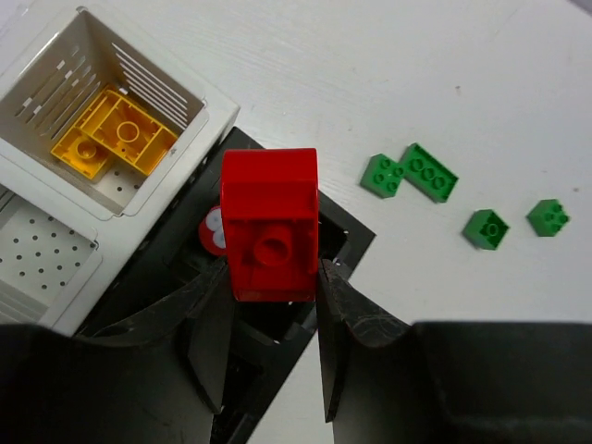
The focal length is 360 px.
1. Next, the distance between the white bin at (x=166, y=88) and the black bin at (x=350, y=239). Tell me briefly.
Looks like 13.8cm.
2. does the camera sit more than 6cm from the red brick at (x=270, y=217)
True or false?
true
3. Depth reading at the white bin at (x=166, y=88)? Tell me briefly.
Looks like 20.7cm.
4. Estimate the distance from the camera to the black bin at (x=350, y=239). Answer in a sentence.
The depth is 21.8cm.
